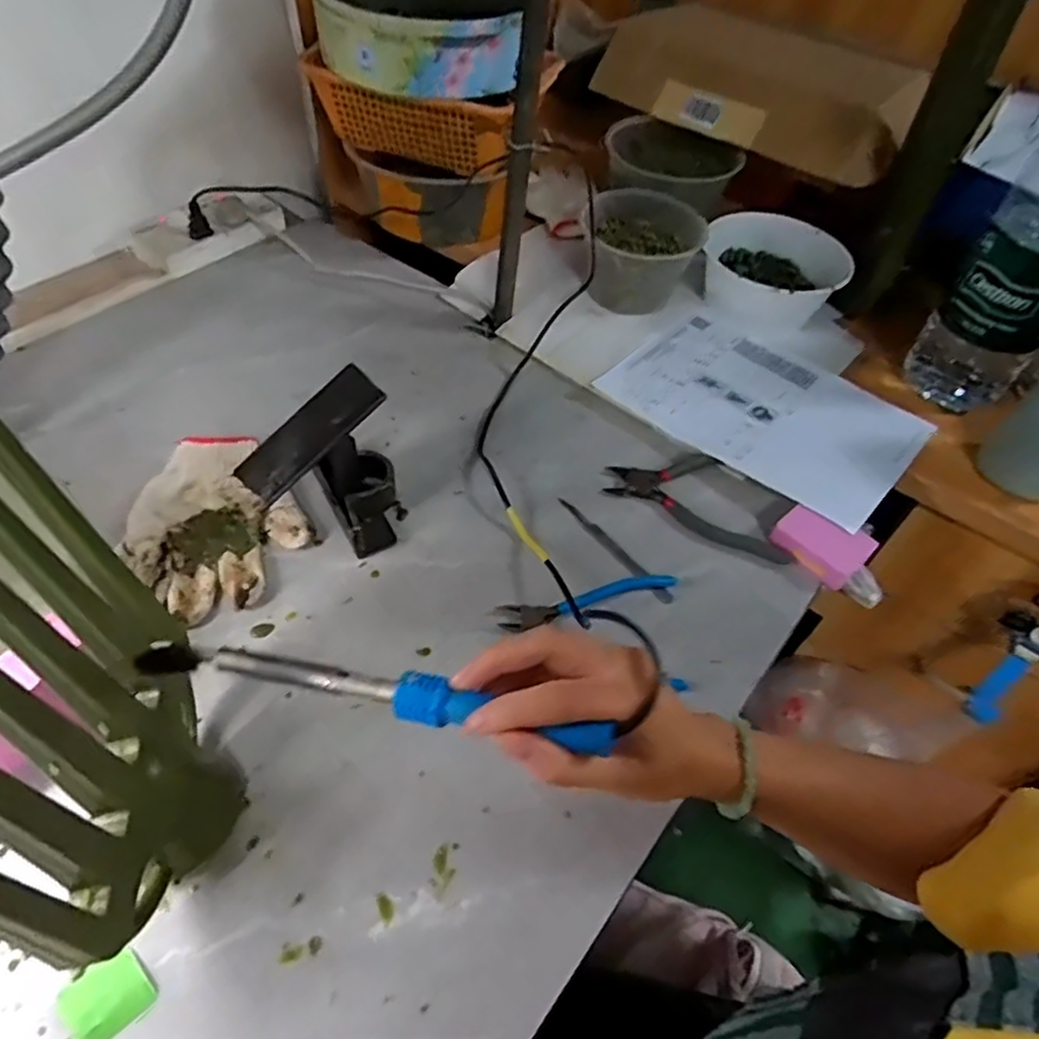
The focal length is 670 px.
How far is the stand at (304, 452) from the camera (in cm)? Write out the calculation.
Edges: (277, 428), (396, 542)
Physical size ≈ 13.6 cm
Size in pixels = √((396 − 277)² + (542 − 428)²) = 165 px
Distance from the camera = focal length × physical size ÷ size in pixels = 670 × 13.6 ÷ 165 = 55.2 cm
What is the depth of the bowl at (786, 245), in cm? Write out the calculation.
Edges: (705, 271), (854, 271)
Physical size ≈ 17.7 cm
Size in pixels = 854 − 705 = 149 px
Distance from the camera = focal length × physical size ÷ size in pixels = 670 × 17.7 ÷ 149 = 79.6 cm
